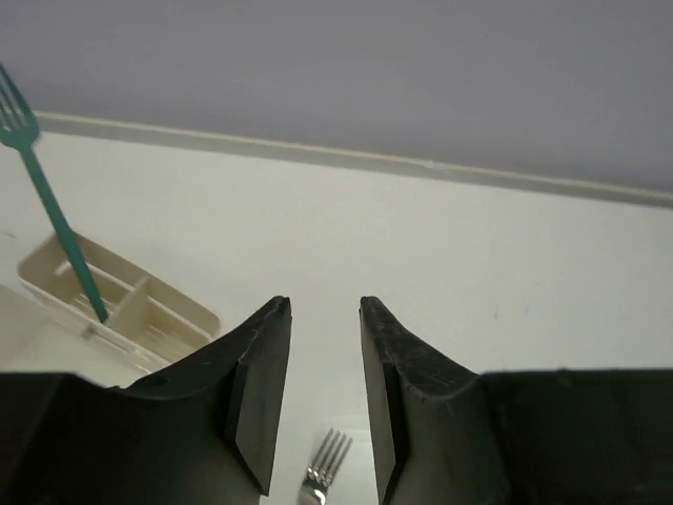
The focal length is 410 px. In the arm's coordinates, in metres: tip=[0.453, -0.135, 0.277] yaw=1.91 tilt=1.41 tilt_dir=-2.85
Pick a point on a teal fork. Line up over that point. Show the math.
Teal fork: pixel (19, 128)
Where the gripper would land: (265, 417)
Gap right in the picture ≈ -0.167 m
Gap up in the picture ≈ 0.124 m
Picture right, in the arm's axes = (cos(yaw), sin(yaw)) = (cos(1.91), sin(1.91)) = (-0.333, 0.943)
Picture up, in the arm's axes = (-sin(yaw), cos(yaw)) = (-0.943, -0.333)
Move = gap right × picture right + gap up × picture up = -0.167 × (-0.333, 0.943) + 0.124 × (-0.943, -0.333) = (-0.061, -0.199) m
New position = tip + move = (0.453, -0.135) + (-0.061, -0.199) = (0.392, -0.334) m
Distance to move = √((-0.061)² + (-0.199)²) = 0.208 m
Lined up already (within 0.02 m)? 0.208 ≥ 0.02, so no
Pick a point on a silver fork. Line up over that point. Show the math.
Silver fork: pixel (334, 446)
Where the gripper would land: (265, 417)
Gap right in the picture ≈ 0.064 m
Gap up in the picture ≈ -0.023 m
Picture right, in the arm's axes = (cos(yaw), sin(yaw)) = (cos(1.91), sin(1.91)) = (-0.333, 0.943)
Picture up, in the arm's axes = (-sin(yaw), cos(yaw)) = (-0.943, -0.333)
Move = gap right × picture right + gap up × picture up = 0.064 × (-0.333, 0.943) + (-0.023) × (-0.943, -0.333) = (0.000, 0.068) m
New position = tip + move = (0.453, -0.135) + (0.000, 0.068) = (0.453, -0.067) m
Distance to move = √(0.000² + 0.068²) = 0.068 m
Lined up already (within 0.02 m)? 0.068 ≥ 0.02, so no
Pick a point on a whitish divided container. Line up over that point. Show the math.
Whitish divided container: pixel (155, 326)
Where the gripper would land: (265, 417)
Gap right in the picture ≈ -0.092 m
Gap up in the picture ≈ 0.047 m
Picture right, in the arm's axes = (cos(yaw), sin(yaw)) = (cos(1.91), sin(1.91)) = (-0.333, 0.943)
Picture up, in the arm's axes = (-sin(yaw), cos(yaw)) = (-0.943, -0.333)
Move = gap right × picture right + gap up × picture up = -0.092 × (-0.333, 0.943) + 0.047 × (-0.943, -0.333) = (-0.014, -0.102) m
New position = tip + move = (0.453, -0.135) + (-0.014, -0.102) = (0.439, -0.237) m
Distance to move = √((-0.014)² + (-0.102)²) = 0.103 m
Lined up already (within 0.02 m)? 0.103 ≥ 0.02, so no
